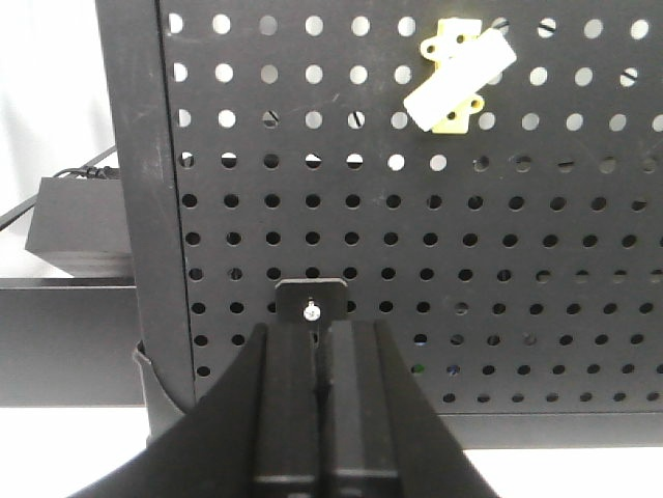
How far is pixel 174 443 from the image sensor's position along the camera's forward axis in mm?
69

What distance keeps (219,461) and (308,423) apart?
0.017 m

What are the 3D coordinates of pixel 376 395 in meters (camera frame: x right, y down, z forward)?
(0.009, 0.027, 0.083)

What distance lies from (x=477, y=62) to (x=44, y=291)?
0.210 meters

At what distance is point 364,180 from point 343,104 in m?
0.028

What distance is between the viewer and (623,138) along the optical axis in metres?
0.186

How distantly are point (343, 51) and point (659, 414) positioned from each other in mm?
219

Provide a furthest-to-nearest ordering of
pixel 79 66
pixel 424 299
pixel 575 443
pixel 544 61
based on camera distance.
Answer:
pixel 79 66 > pixel 575 443 > pixel 424 299 > pixel 544 61

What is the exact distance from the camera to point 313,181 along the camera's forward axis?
0.189 metres

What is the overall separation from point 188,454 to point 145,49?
0.481ft

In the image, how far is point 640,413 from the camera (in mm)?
232

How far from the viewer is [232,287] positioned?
206 millimetres

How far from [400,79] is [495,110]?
0.116 ft

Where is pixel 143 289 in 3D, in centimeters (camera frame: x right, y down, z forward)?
(-7.3, 2.6, 21.2)

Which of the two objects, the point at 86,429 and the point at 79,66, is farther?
the point at 79,66

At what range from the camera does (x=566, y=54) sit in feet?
0.573

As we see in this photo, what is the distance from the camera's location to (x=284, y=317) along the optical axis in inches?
8.23

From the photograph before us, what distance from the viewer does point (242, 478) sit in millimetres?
62

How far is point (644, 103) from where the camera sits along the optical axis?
0.182m

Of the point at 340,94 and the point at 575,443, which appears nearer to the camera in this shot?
the point at 340,94

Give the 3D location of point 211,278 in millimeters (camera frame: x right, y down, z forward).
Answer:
(-43, 21, 204)

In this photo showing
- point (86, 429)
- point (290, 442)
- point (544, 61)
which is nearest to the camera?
point (290, 442)
